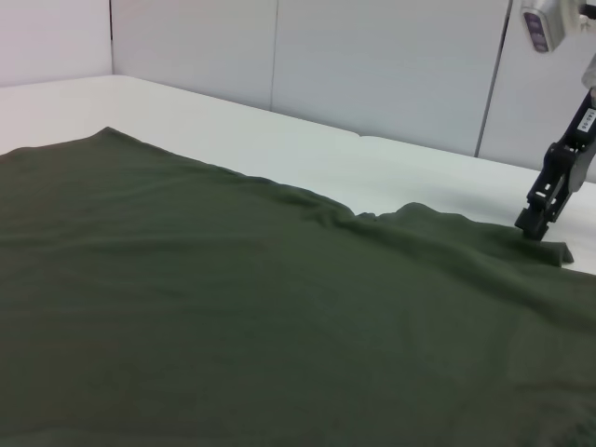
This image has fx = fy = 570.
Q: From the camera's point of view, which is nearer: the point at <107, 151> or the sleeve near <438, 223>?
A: The sleeve near <438, 223>.
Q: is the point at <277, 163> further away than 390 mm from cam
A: Yes.
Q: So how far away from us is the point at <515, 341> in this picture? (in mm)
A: 412 mm.
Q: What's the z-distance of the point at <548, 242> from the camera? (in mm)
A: 566 mm.
